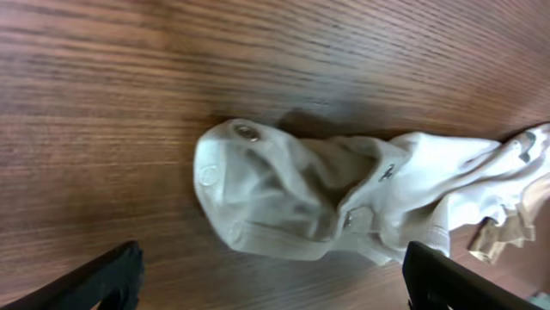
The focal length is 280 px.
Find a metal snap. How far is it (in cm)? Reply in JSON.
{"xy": [245, 130], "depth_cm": 10.8}
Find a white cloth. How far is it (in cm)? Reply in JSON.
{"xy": [304, 197], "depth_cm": 13.0}
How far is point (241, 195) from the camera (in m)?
0.12
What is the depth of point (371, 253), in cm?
18.5
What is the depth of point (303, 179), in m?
0.13
